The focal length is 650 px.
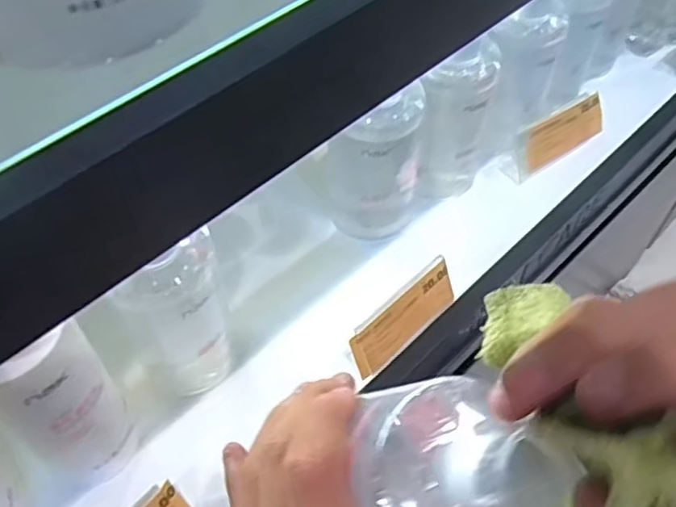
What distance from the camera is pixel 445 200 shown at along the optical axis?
0.495 m

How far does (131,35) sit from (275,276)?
298 millimetres

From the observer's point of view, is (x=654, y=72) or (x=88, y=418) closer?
(x=88, y=418)

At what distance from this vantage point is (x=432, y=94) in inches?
16.99

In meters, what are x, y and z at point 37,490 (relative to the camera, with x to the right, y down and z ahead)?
(-0.168, 0.132, 0.361)

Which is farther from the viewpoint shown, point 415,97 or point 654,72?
point 654,72

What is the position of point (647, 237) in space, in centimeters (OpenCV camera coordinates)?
(48.2, -2.5, 100.8)

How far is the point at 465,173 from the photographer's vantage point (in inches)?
19.86

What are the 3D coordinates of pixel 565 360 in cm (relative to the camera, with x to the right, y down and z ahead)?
(5.4, 2.5, 15.3)

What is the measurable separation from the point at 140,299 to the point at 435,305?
0.623 ft

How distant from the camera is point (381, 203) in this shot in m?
0.440

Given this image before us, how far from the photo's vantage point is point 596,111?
524mm

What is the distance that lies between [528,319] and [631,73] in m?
0.469

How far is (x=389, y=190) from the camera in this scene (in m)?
0.430

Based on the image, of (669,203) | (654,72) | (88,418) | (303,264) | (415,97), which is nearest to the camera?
(88,418)

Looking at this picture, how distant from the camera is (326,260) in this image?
1.537ft

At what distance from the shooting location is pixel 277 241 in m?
0.479

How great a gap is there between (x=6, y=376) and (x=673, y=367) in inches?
9.76

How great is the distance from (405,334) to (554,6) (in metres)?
0.247

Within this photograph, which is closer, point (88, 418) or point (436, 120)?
point (88, 418)

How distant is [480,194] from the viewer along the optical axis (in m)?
0.503

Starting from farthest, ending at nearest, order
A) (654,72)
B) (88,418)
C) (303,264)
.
1. (654,72)
2. (303,264)
3. (88,418)

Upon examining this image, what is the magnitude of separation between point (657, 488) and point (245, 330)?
34.0 cm
